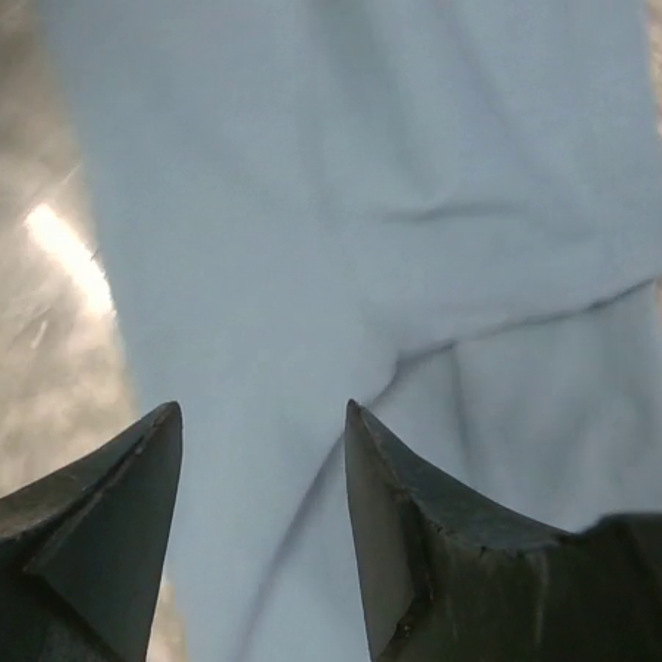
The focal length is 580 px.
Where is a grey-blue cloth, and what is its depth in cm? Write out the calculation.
Pixel: (395, 203)
Opposite edges: (128, 362), (657, 276)
Apparent span = √((657 − 128)² + (362 − 276)²) = 536 px
Physical span ≈ 25.5 cm
Depth = focal length × physical span ÷ apparent span = 580 × 25.5 ÷ 536 = 27.6 cm
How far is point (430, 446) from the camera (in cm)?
28.2
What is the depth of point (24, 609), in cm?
6.1
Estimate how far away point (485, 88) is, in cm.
25.9
